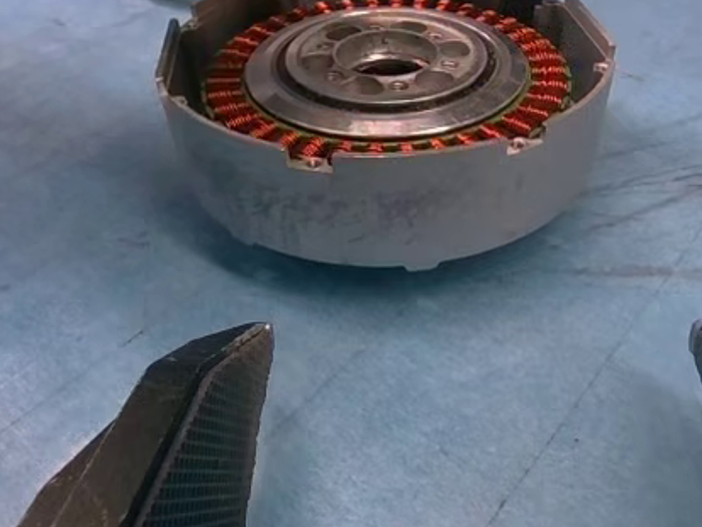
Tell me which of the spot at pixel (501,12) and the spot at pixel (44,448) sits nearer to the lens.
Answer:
the spot at pixel (44,448)
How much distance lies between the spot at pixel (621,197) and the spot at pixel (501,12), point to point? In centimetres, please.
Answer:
about 5.6cm
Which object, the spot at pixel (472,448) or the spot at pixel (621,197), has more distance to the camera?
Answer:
the spot at pixel (621,197)
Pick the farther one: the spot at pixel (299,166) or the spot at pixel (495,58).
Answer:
the spot at pixel (495,58)
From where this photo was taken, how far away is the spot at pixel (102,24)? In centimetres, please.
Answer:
about 24.2cm
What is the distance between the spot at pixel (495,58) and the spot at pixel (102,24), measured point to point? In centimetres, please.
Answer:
about 15.7cm
